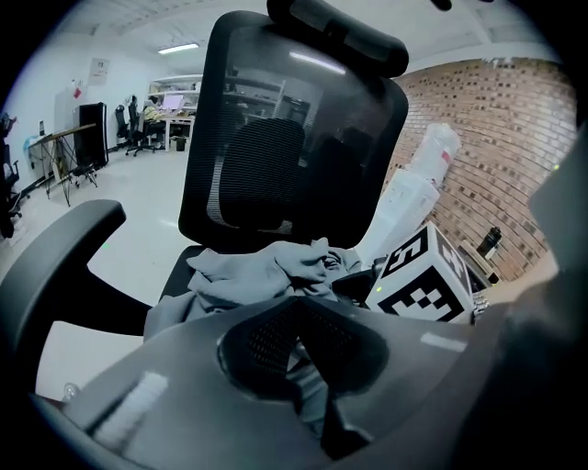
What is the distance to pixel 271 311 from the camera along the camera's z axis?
0.254ft

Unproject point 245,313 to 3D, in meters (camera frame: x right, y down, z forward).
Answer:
(-0.030, 0.050, 0.071)

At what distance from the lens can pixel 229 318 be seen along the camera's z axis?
6.4 cm

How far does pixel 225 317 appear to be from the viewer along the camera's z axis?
0.210ft

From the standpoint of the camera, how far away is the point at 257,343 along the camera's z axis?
0.203ft

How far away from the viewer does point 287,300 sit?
0.095 metres

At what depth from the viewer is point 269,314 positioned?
0.244ft

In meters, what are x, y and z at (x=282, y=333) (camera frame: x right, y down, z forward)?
(-0.010, 0.074, 0.083)

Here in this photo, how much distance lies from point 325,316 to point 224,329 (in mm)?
58

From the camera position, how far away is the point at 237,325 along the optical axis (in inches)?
2.25

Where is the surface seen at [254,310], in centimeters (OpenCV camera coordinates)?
(-2.6, 5.1, 7.5)

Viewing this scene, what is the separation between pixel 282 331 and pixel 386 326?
66 millimetres

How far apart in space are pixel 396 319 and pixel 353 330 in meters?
0.026

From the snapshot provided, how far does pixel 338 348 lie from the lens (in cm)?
6.7

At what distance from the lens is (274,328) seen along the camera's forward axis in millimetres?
74
